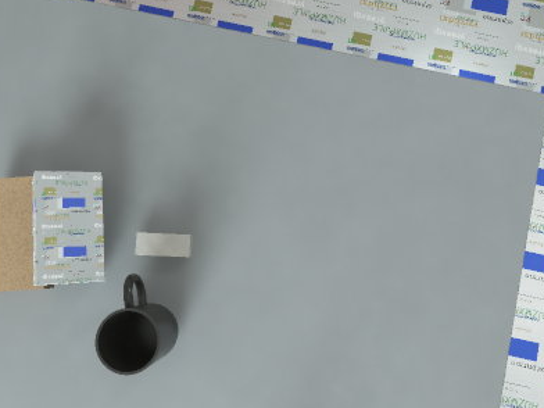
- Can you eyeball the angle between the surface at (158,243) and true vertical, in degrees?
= 90
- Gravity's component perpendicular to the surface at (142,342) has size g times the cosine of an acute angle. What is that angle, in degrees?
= 0
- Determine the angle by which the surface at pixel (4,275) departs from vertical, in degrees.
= 90
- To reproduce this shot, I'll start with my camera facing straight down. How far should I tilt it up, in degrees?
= 7
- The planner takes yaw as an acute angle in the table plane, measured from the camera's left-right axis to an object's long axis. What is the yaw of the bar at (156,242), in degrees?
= 3
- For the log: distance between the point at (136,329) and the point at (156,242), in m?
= 0.108
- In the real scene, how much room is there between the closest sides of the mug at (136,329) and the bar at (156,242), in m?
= 0.031
